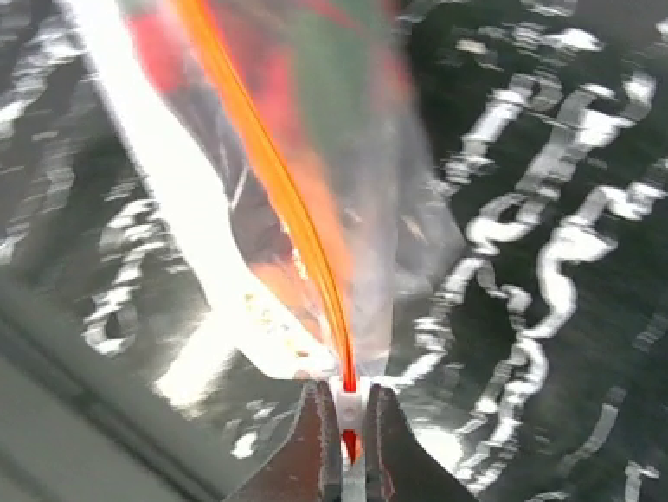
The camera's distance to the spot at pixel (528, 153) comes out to 359 mm.
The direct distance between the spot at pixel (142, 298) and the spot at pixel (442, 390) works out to 180 mm.
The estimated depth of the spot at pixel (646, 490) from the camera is 325 mm.
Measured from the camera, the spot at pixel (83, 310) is 406 mm away.
